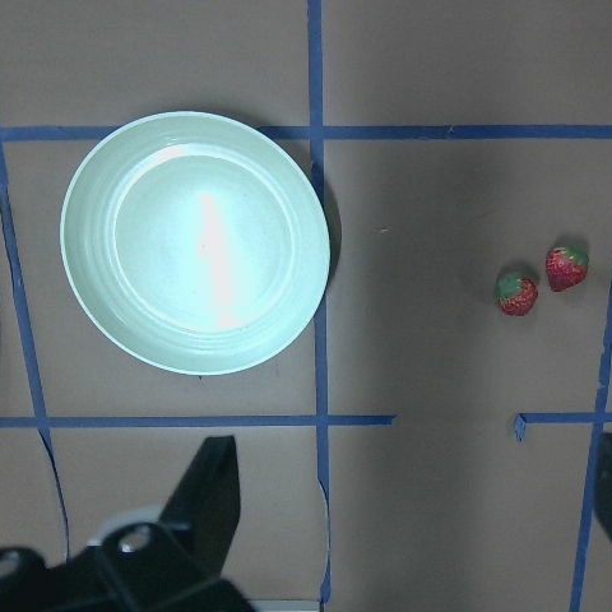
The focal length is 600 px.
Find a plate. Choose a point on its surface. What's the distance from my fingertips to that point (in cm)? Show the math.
Where the fingertips would meet: pixel (415, 448), depth ~ 15.9 cm
Plate: pixel (193, 232), depth ~ 45.6 cm
Ahead = object depth - fingertip depth = 45.6 - 15.9 = 29.7 cm
Right of the fingertips ~ -14.9 cm
Down from the fingertips ~ -9.3 cm
Distance = sqrt(ahead**2 + right**2 + down**2) = sqrt(29.7**2 + (-14.9)**2 + (-9.3)**2) = 34.5 cm
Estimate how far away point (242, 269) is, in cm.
46.5
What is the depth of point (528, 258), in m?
0.47
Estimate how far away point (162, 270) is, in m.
0.46
